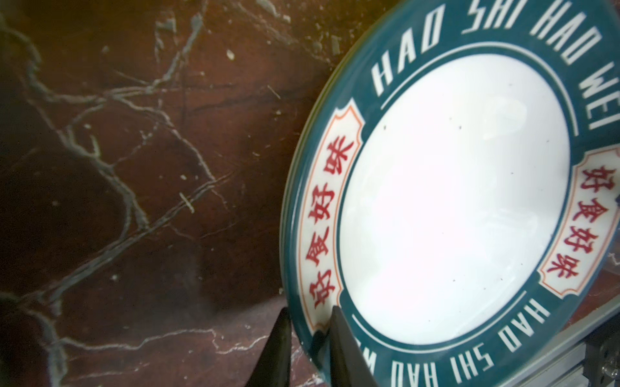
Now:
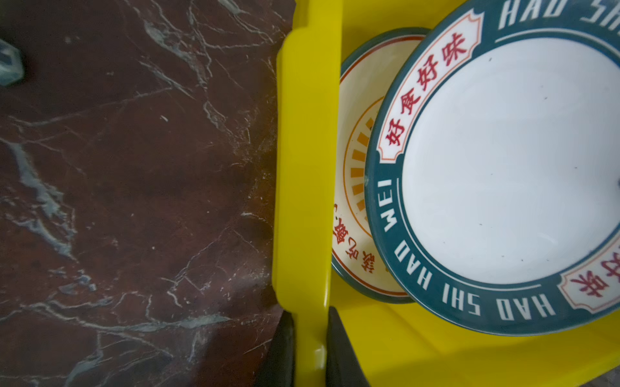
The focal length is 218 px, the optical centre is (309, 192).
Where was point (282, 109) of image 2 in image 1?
moved
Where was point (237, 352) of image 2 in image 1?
out of view
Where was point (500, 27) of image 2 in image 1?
moved
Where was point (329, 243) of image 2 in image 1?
moved
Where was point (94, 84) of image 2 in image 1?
out of view
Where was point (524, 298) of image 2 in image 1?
moved
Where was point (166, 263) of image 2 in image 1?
out of view
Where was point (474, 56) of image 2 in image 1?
moved
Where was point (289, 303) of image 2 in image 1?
moved
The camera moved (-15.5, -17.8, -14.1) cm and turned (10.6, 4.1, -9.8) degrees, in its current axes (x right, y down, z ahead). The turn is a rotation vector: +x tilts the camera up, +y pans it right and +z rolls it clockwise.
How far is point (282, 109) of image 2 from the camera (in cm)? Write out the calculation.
Same point in image 1: it moved, so can't triangulate
Depth by eye ~ 7.0 cm
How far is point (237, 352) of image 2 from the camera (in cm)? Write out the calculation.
Same point in image 1: out of view, so can't triangulate
Depth by eye ~ 17.2 cm
